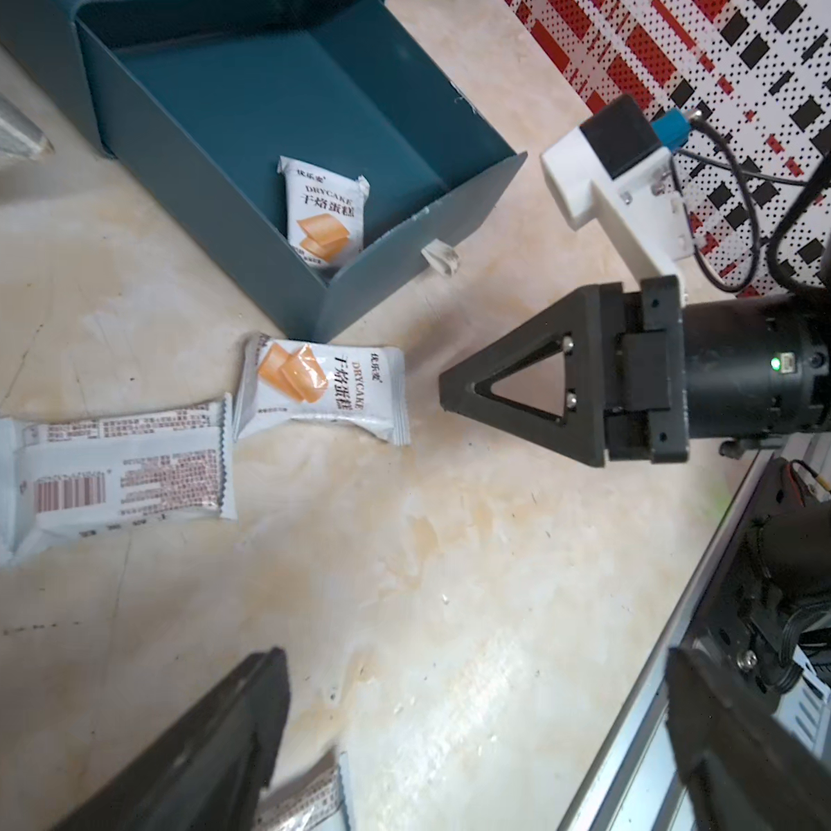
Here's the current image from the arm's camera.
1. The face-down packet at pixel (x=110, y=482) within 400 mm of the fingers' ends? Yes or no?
Yes.
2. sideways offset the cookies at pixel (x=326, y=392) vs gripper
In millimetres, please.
73 left
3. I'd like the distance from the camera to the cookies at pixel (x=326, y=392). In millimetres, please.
233
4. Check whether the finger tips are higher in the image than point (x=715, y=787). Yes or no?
Yes.
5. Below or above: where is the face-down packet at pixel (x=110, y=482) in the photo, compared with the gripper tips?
Above.
